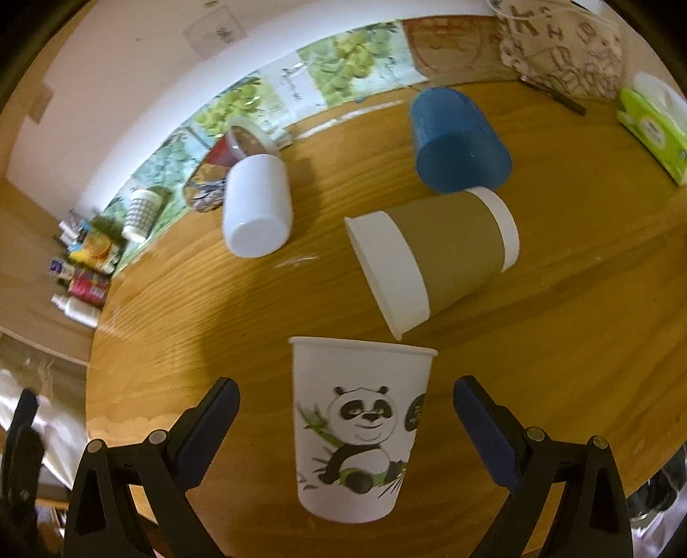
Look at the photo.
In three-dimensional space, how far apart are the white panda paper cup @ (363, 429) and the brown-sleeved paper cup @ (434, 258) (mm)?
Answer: 79 mm
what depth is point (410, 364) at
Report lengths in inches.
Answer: 3.6 in
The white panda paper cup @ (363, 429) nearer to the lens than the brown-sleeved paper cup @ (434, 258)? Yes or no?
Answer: yes
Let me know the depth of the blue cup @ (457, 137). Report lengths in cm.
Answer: 13.6 cm
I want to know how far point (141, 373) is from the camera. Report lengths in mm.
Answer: 259 mm
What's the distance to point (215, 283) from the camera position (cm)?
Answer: 25.2 cm
